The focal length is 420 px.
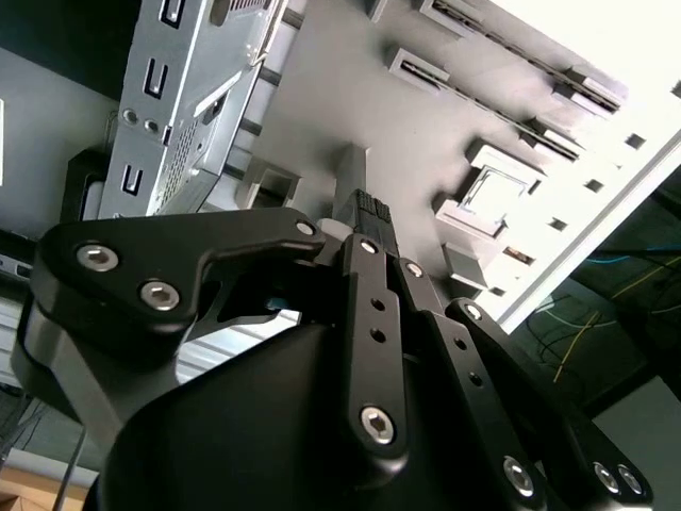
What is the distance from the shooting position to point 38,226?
0.576ft

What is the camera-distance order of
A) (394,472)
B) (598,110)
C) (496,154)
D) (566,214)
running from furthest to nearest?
(566,214), (496,154), (598,110), (394,472)

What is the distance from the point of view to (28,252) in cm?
17.7

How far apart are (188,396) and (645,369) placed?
1971 mm

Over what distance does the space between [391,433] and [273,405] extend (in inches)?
0.75

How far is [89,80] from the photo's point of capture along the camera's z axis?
5.87 inches

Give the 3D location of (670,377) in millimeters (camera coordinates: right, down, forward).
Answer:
(928, 347, 1165)

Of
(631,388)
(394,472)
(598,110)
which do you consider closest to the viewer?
(394,472)

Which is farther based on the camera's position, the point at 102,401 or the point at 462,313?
the point at 462,313

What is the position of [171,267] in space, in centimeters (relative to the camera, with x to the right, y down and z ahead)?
(-3.2, 0.3, 7.9)

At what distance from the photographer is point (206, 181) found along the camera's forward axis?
309mm

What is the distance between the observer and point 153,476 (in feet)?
0.166

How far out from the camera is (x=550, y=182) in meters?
0.323

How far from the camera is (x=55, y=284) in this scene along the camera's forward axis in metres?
0.066

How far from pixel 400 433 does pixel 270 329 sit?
1.224ft

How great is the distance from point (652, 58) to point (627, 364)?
166.6 centimetres

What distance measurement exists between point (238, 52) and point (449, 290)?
0.847ft

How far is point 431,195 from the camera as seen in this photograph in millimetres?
330

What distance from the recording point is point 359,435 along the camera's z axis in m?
0.061

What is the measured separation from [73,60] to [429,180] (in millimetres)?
238

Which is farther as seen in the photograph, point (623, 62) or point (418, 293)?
point (623, 62)

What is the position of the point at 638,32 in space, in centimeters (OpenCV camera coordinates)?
(19.2, -14.2, 26.7)

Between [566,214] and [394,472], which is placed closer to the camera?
[394,472]
